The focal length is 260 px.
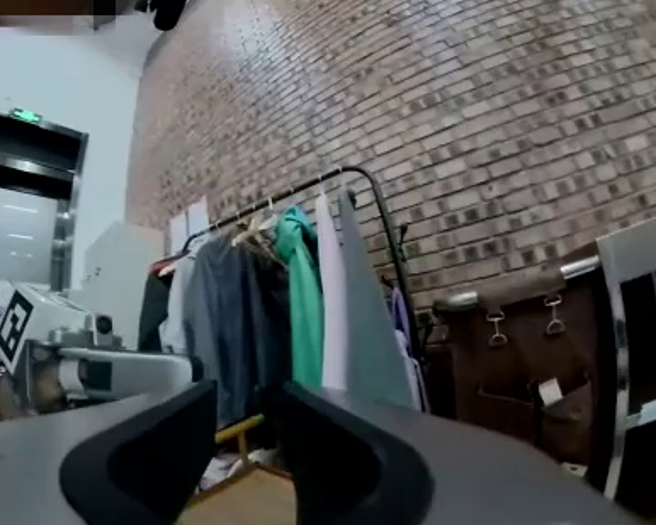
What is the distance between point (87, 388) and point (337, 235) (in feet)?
1.820

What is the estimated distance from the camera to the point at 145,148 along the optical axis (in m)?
2.044

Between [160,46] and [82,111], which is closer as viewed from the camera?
[82,111]

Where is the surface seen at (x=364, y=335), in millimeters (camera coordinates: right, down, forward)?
(77, 148, 528)

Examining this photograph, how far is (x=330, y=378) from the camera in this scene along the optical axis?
533mm

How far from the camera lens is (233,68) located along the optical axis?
1.502 m

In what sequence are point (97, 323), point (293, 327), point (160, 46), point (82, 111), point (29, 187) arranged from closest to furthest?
point (97, 323) < point (293, 327) < point (29, 187) < point (82, 111) < point (160, 46)

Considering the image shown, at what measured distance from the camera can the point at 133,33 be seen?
2.282 meters

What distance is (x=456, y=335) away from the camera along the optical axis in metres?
0.517

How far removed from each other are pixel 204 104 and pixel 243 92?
450mm

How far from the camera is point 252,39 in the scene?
1.453 m

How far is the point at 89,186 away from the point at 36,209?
0.592 m

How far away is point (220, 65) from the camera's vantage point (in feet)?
5.214

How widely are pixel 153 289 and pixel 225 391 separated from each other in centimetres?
53.1

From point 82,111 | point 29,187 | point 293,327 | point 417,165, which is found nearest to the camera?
point 293,327

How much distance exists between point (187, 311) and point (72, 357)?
2.379 ft

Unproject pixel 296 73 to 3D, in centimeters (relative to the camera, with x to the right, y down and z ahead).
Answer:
(-12.0, -104.8, 124.6)

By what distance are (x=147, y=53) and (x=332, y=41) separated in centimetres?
358.8

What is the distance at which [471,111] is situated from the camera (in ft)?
2.874

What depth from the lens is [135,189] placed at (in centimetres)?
205.1

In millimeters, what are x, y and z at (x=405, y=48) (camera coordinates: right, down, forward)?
(403, -944, 990)

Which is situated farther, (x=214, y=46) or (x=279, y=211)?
(x=214, y=46)

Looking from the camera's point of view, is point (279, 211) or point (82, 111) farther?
point (82, 111)
